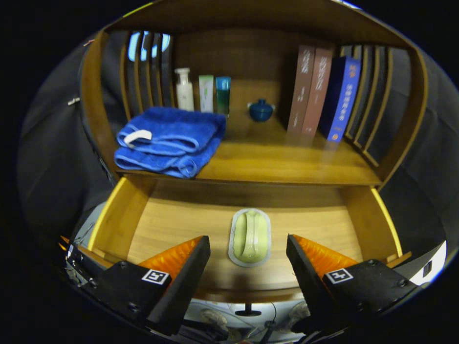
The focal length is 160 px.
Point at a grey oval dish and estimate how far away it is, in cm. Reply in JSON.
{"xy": [250, 236], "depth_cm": 24.9}
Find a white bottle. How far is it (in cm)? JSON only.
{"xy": [184, 89], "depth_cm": 33.5}
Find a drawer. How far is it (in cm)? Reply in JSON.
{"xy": [129, 226], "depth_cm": 23.6}
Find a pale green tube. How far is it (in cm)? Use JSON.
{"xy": [206, 93], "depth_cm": 36.1}
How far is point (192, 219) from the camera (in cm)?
29.7
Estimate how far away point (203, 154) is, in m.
0.250
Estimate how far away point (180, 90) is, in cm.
33.4
